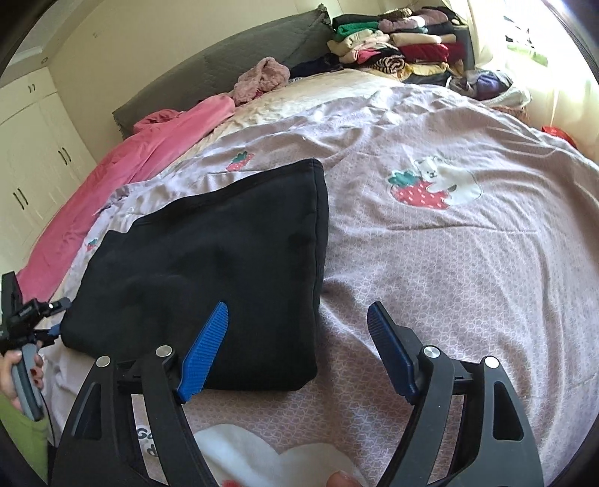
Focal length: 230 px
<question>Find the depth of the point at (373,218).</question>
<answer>7 in, roughly.</answer>
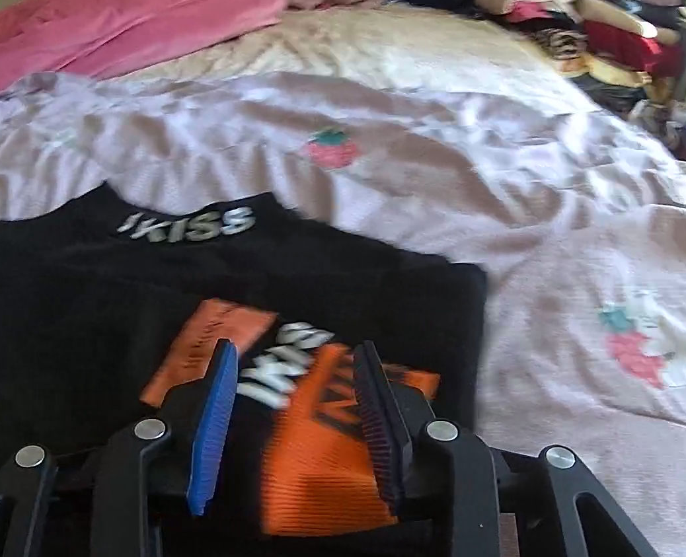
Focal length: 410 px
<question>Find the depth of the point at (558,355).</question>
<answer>8 in, roughly.</answer>
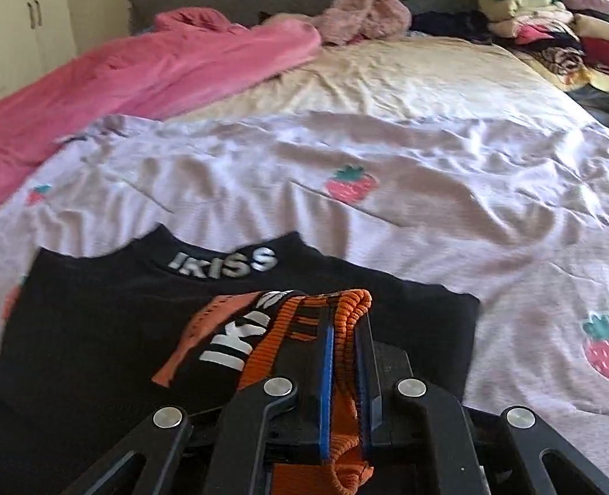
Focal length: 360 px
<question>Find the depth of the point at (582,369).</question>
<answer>7 in, roughly.</answer>
